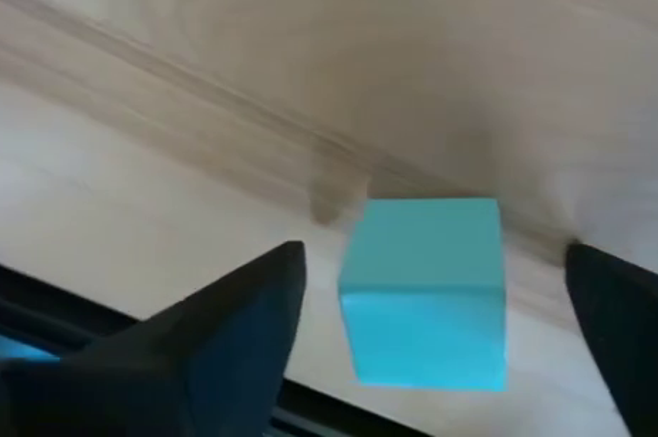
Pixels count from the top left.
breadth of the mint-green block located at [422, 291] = 30 millimetres
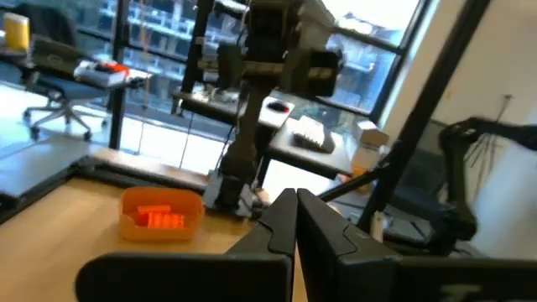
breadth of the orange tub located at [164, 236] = 159 millimetres
